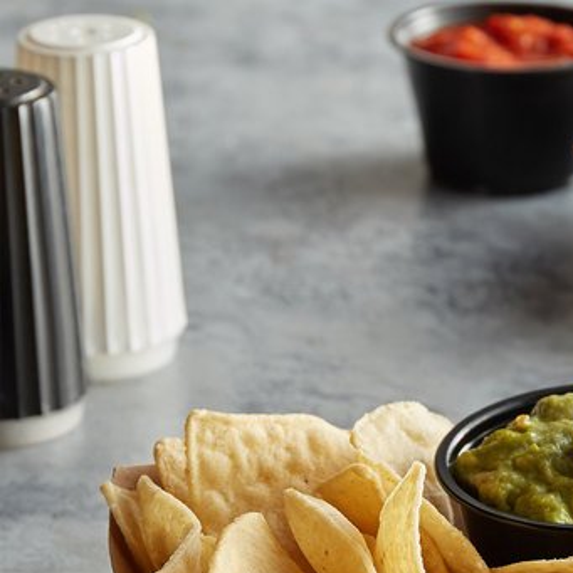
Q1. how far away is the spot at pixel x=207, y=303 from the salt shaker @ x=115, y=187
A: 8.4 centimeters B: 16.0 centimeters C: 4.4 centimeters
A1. A

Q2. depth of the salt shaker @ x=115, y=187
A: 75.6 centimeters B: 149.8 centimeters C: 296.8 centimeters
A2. A

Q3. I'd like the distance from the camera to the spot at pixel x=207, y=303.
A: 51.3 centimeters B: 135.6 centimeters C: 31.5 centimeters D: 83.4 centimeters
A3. D

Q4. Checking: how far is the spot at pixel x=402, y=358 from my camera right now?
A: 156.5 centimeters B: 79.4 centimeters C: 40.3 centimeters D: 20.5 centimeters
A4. B

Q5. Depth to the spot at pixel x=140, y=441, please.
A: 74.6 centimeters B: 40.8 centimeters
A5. A

